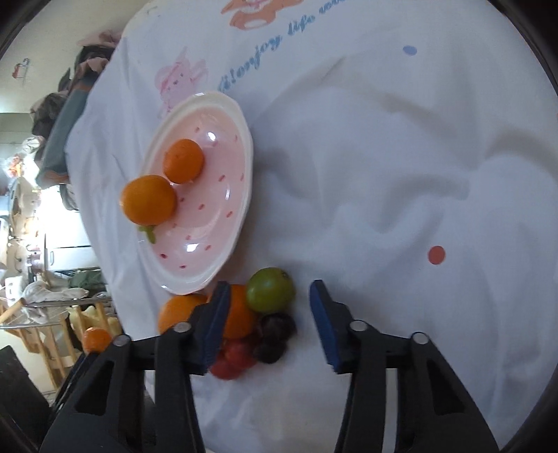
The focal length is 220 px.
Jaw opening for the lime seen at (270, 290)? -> ~1.3 inches
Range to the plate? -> ~8.0 inches
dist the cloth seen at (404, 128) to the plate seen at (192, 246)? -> ~8.0 inches
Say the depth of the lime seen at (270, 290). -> ~5.2 inches
